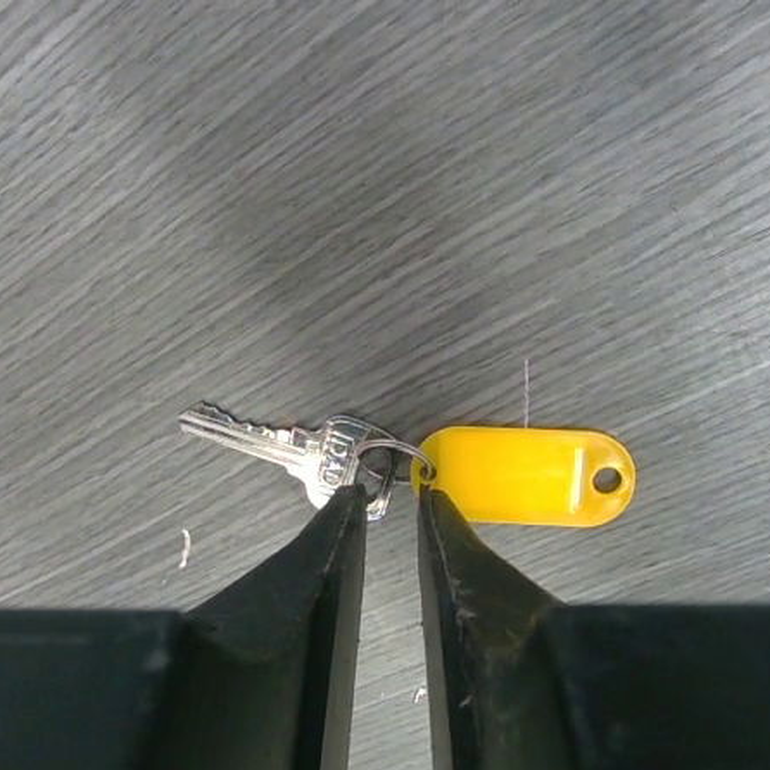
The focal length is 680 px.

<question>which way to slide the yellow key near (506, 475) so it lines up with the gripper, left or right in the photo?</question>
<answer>Left.</answer>
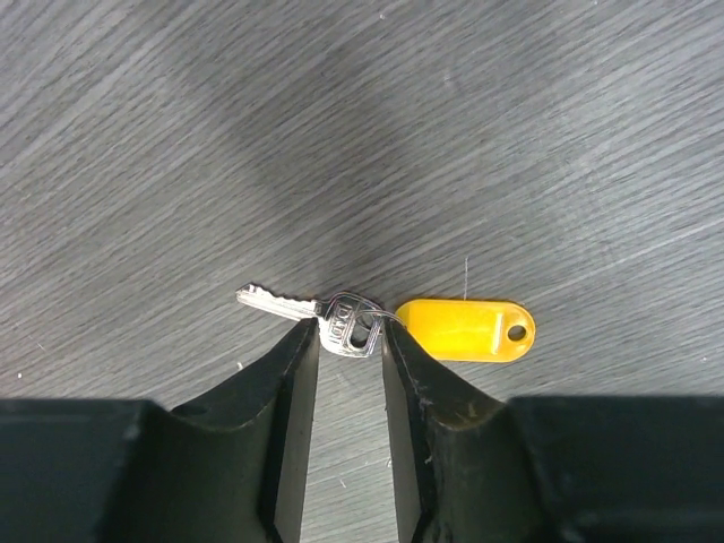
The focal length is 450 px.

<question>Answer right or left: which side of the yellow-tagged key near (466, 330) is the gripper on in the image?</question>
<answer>Left.</answer>
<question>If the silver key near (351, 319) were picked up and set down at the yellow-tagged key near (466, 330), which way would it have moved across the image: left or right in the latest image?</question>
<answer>Right.</answer>
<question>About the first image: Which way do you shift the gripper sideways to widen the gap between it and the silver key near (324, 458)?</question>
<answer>Right.</answer>
